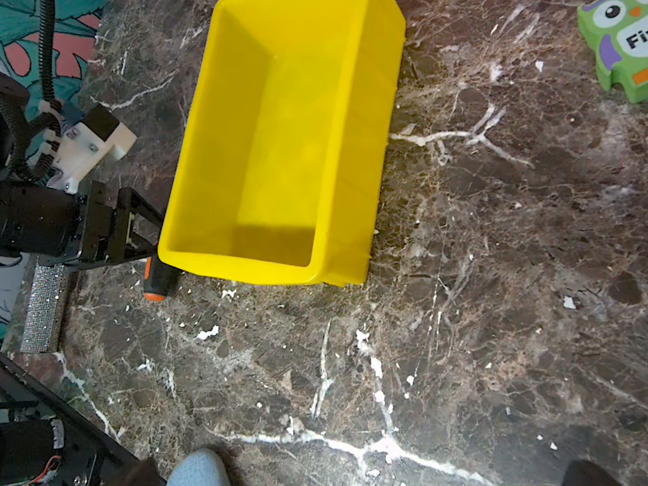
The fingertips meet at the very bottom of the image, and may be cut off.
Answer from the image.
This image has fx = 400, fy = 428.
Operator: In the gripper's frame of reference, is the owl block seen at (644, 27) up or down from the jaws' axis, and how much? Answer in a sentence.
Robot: The up/down offset of the owl block seen at (644, 27) from the tool axis, in the tool frame, is 3.5 inches up.
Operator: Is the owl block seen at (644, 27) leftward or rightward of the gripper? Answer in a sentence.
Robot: To reach the owl block seen at (644, 27), the hand has to go right.
